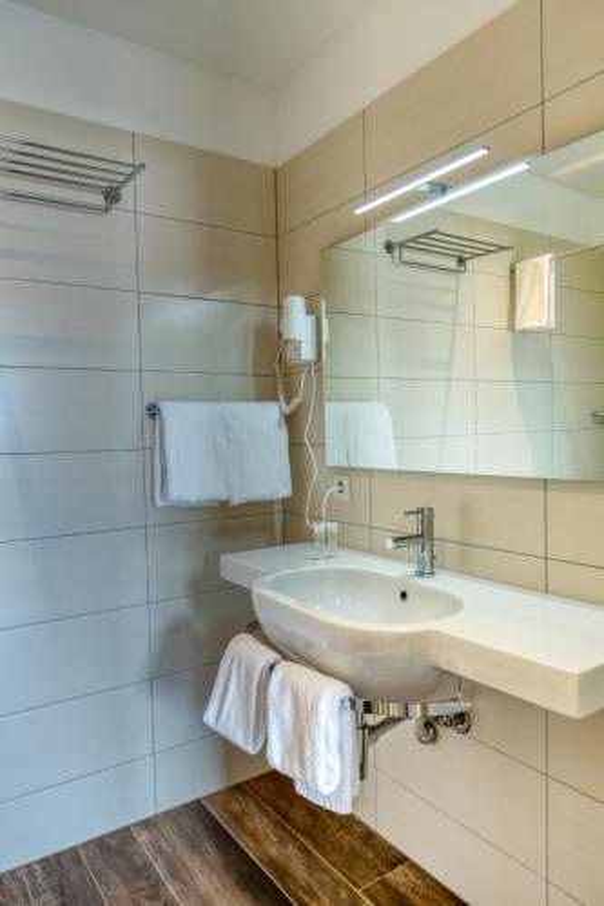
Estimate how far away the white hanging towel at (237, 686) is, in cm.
160.5
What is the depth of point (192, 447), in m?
1.956
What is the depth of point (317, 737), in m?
1.357
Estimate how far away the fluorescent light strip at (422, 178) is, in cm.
157.6
